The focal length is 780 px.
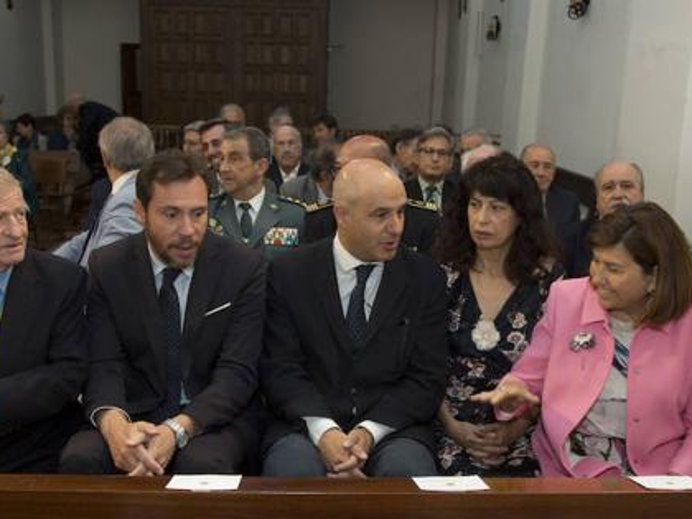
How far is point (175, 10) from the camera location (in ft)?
41.4

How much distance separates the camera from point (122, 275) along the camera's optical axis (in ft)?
7.98

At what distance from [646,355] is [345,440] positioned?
889mm

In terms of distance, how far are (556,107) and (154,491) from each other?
695 centimetres

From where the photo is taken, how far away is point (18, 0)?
40.7ft

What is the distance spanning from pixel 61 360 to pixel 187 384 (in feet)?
1.28

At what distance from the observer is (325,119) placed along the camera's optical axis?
790 cm

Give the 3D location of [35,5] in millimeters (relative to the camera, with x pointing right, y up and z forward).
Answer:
(-5410, 4420, 13258)

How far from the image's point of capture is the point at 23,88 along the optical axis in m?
12.8

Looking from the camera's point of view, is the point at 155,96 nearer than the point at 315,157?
No

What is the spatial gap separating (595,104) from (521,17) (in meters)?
2.40

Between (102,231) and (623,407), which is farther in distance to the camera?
(102,231)

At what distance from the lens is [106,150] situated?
3.64 metres

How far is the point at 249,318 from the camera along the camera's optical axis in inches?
98.7

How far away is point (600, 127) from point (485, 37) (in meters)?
4.65

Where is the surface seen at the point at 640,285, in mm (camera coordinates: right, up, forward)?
(812, -72, 2198)

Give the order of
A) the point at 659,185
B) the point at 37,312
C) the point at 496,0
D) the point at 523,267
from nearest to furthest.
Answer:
the point at 37,312
the point at 523,267
the point at 659,185
the point at 496,0

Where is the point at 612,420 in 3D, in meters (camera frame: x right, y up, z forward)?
(0.77, -0.47, 2.32)

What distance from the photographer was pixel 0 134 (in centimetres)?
737

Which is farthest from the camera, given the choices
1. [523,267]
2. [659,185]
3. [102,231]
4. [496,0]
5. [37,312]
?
[496,0]

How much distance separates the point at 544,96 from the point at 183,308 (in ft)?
21.4

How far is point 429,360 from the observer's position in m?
2.53
